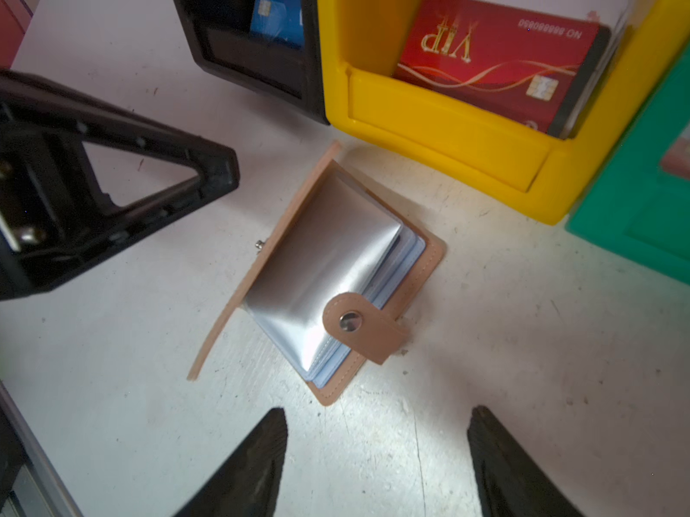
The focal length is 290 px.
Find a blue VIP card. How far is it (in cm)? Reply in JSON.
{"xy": [274, 22], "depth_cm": 19.2}
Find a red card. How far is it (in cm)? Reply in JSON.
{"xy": [510, 60], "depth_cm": 13.7}
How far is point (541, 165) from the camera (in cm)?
10.5
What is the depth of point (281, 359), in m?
0.174
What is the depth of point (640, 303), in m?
0.123
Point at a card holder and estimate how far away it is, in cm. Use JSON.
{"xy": [361, 325], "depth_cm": 12.6}
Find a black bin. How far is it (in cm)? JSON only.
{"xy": [260, 63], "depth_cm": 16.6}
